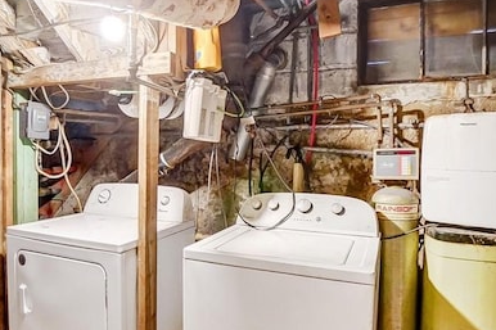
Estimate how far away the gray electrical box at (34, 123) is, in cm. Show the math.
Edge pixels: (36, 101), (36, 141)
Actual span ≈ 25.9 cm
Span in pixels = 141 - 101 = 40 px
Focal length ≈ 350 px
Distance = focal length · actual span / span in pixels = 350 · 25.9 / 40 = 226.6 cm
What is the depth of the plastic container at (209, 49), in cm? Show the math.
Edge pixels: (206, 28), (208, 72)
Actual span ≈ 22.7 cm
Span in pixels = √((208 - 206)² + (72 - 28)²) = 44 px
Distance = focal length · actual span / span in pixels = 350 · 22.7 / 44 = 180.6 cm
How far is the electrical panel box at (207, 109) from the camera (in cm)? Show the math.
Edge pixels: (208, 78), (200, 142)
Actual span ≈ 35.2 cm
Span in pixels = √((208 - 200)² + (142 - 78)²) = 64 px
Distance = focal length · actual span / span in pixels = 350 · 35.2 / 64 = 192.5 cm
